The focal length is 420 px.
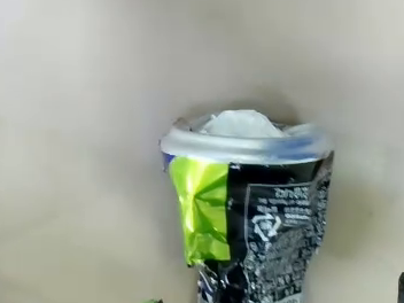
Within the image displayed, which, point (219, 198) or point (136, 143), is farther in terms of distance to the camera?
point (136, 143)

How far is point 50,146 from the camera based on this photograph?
0.172 meters

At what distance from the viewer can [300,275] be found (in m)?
0.133

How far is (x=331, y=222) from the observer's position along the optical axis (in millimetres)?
168

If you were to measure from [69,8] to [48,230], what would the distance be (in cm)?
9.6

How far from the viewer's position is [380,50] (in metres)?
0.152

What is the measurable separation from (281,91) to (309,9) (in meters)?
0.034

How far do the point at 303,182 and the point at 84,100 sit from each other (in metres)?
0.097

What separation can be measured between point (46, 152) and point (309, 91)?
0.369ft

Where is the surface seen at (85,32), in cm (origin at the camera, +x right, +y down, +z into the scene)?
(-4.8, -4.8, 16.2)

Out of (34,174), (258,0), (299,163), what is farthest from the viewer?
(34,174)

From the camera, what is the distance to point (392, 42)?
0.151 metres

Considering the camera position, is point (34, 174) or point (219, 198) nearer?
point (219, 198)

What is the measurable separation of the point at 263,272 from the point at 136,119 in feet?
0.263

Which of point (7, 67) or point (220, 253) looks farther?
point (7, 67)

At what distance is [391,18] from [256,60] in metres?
0.057

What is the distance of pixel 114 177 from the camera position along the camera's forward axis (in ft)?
0.565

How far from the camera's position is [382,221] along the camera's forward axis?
0.544ft

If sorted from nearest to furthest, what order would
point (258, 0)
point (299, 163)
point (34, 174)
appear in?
point (299, 163), point (258, 0), point (34, 174)

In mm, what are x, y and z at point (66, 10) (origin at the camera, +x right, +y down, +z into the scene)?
(-57, -58, 161)

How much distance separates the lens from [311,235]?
5.00 inches

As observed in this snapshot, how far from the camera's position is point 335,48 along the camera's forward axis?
0.505 ft

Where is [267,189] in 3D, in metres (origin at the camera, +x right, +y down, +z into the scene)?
(0.019, 0.011, 0.116)
